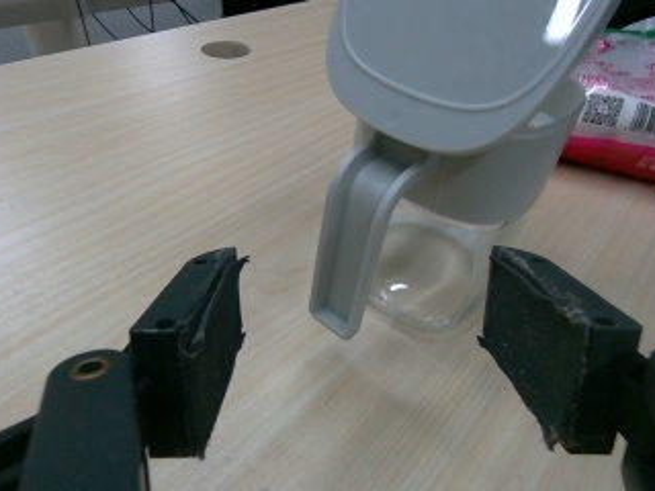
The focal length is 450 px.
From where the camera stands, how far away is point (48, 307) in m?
0.198

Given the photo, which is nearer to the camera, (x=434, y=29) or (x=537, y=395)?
(x=537, y=395)

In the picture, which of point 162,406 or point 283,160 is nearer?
point 162,406

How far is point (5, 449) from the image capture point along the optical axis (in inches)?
2.32

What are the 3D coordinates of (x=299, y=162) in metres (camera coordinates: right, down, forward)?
(-0.019, -0.056, 0.302)

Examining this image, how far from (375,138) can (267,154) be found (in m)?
0.178

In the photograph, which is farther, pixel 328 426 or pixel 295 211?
pixel 295 211

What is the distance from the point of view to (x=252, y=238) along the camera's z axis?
24.3 cm

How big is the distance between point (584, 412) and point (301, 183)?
0.232 metres

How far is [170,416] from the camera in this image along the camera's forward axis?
2.72 inches

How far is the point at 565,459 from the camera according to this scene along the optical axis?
16.7cm

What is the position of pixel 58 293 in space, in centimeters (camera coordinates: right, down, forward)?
(-12.4, 2.2, 20.5)

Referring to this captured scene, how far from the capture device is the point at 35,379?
17.3cm

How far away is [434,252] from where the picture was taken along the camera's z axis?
0.246m

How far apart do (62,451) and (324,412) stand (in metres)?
0.133

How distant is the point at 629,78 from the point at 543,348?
1.161 ft

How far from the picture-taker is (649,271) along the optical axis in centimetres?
25.0

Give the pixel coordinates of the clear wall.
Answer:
(428,277)
